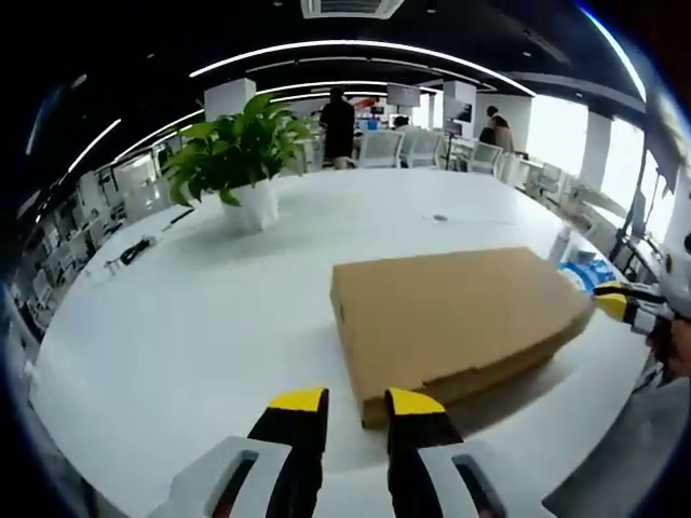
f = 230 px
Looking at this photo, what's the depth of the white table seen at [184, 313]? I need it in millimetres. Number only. 307
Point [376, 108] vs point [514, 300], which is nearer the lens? point [514, 300]
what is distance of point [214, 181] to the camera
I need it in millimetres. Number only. 381
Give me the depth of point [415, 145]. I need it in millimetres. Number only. 2272
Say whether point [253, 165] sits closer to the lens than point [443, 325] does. Nope
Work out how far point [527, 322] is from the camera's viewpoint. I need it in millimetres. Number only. 178
